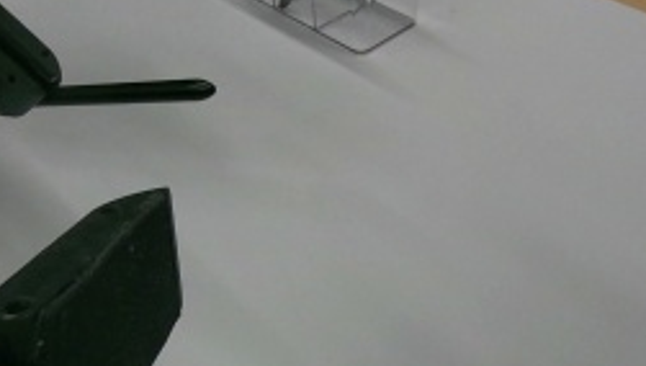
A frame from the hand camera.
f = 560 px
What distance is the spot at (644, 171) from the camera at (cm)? 27.7 cm.
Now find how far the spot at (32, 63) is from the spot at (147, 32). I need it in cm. 17.6 cm.
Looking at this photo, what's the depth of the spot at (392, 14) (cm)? 35.7 cm.
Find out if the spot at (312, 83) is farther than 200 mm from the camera Yes.
